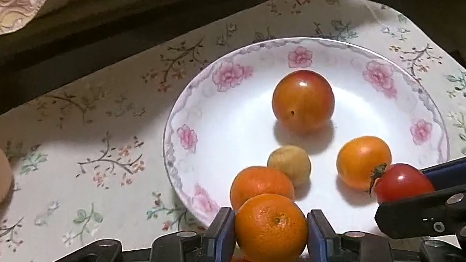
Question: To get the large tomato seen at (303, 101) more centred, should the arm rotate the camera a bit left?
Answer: no

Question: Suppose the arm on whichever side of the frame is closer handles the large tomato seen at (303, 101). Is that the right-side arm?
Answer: yes

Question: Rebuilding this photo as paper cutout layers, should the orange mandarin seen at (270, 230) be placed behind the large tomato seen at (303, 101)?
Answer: no

